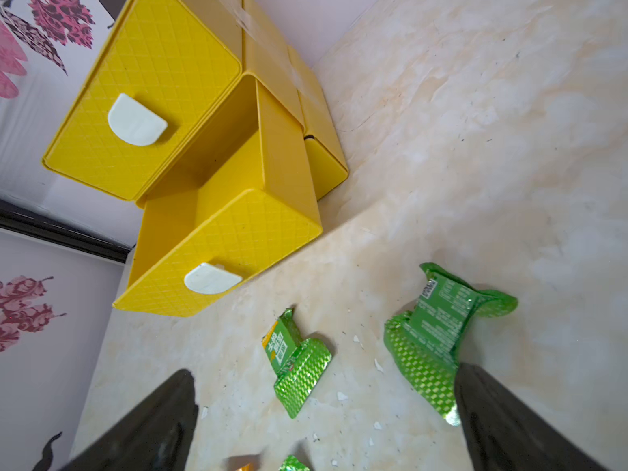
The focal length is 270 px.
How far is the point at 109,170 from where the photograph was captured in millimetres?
265

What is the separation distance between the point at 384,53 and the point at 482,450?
399mm

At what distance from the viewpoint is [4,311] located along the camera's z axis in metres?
0.61

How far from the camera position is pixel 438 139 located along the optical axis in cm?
25.3

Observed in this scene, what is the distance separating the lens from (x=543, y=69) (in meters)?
0.21

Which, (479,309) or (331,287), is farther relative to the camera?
(331,287)

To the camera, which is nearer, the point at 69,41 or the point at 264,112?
the point at 264,112

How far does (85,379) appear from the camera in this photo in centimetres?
66.2

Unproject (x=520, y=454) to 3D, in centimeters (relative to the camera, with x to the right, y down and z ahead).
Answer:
(5.3, 5.3, 6.9)

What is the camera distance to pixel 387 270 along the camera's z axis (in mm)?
243

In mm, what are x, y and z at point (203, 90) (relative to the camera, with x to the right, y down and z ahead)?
(-88, -109, 221)

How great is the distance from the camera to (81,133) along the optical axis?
0.771 ft

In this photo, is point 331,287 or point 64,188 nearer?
point 331,287

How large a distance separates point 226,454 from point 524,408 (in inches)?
12.29

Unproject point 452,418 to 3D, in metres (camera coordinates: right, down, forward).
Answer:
(0.085, 0.104, 0.166)

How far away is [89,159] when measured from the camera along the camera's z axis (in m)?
0.25

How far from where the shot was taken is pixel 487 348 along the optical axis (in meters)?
0.17

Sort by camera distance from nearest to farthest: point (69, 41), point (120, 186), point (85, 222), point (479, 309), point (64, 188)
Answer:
point (479, 309) < point (120, 186) < point (69, 41) < point (64, 188) < point (85, 222)

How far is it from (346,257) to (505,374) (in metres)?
0.15

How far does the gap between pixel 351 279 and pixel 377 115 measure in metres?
0.19

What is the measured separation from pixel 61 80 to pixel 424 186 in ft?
2.17

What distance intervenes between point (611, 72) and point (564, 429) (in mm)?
220

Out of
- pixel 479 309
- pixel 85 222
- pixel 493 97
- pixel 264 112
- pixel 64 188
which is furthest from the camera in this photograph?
pixel 85 222
